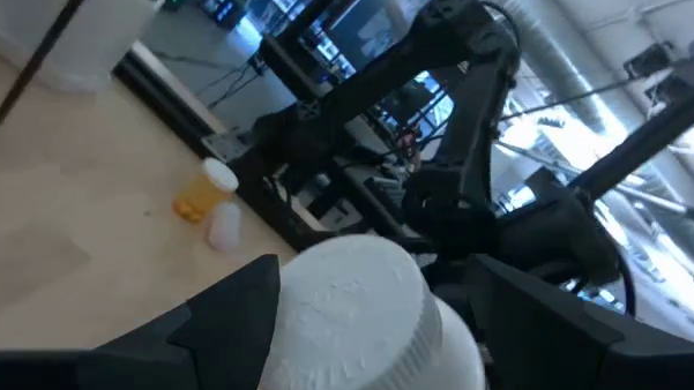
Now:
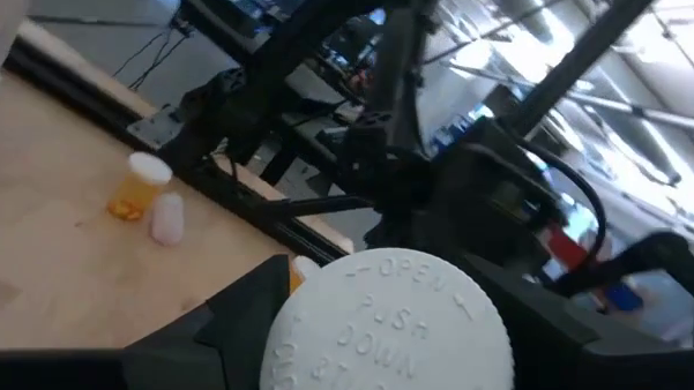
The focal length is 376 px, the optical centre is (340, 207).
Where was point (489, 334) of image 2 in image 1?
on the gripper
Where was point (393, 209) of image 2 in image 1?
[456, 245]
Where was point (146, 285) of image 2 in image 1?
[195, 282]
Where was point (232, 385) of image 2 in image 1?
on the gripper
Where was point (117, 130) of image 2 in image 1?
[191, 141]
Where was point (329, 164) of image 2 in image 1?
[374, 211]
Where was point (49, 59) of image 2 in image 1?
[148, 71]
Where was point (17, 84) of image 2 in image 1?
[119, 87]
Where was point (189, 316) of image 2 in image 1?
on the gripper
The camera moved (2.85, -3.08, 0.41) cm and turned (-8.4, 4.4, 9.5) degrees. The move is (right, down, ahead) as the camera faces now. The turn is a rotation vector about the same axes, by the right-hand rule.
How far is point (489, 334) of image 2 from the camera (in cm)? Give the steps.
In image 1: it moves with the camera, so can't triangulate
Estimated depth ≈ 7.5 cm
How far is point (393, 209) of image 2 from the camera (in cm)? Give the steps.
In image 1: (456, 245)
Lens distortion: small
With the camera's turn undone = (456, 245) rotated by (8.4, -4.4, -9.5) degrees = (425, 173)
Shift in y = 173 - 209 = -36 px
Pixels from centre = 173 - 207 = -34 px
Depth = (focal length * move down - pixels from centre * move ahead) / shift = (376 * (-3.08) - (-34) * 0.41) / (-36) = (-1158.08 - (-13.94)) / (-36) = -1144.14 / (-36) = 31.8 cm
